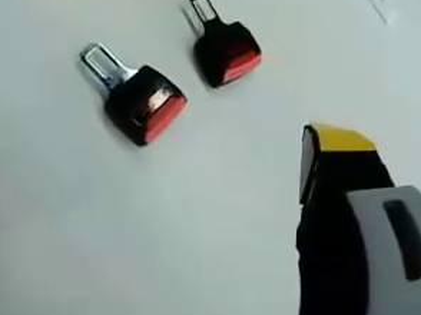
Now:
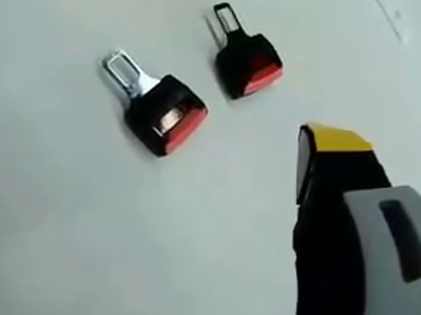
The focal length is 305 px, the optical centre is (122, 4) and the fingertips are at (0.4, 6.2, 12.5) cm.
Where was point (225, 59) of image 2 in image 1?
[203, 48]
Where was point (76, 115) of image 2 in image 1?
[57, 108]
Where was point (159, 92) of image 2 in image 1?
[137, 82]
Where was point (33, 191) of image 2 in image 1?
[21, 185]
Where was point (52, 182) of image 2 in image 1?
[38, 176]
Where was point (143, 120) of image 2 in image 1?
[123, 111]
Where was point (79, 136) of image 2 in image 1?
[61, 129]
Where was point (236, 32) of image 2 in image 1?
[213, 20]
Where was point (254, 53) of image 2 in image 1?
[231, 41]
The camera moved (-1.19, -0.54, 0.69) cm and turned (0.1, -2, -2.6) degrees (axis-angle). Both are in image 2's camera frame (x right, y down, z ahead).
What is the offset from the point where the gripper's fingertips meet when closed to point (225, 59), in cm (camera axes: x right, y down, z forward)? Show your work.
Same point in image 1: (203, 48)
Lens distortion: too large to triangulate
Depth by eye ≈ 25.6 cm
Right of the camera ≈ 9.2 cm
Down from the camera ≈ 4.9 cm
Offset = (right, down, depth) − fingertips = (9.2, 4.9, 25.6) − (0.4, 6.2, 12.5) = (8.8, -1.3, 13.1) cm
Between the fingers? no
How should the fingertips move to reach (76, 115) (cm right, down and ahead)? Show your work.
Same point in image 1: (57, 108)
Lens distortion: too large to triangulate
Depth by eye ≈ 22.7 cm
Right of the camera ≈ -3.6 cm
Down from the camera ≈ 8.8 cm
Offset = (right, down, depth) − fingertips = (-3.6, 8.8, 22.7) − (0.4, 6.2, 12.5) = (-4.0, 2.6, 10.2) cm
Between the fingers? no
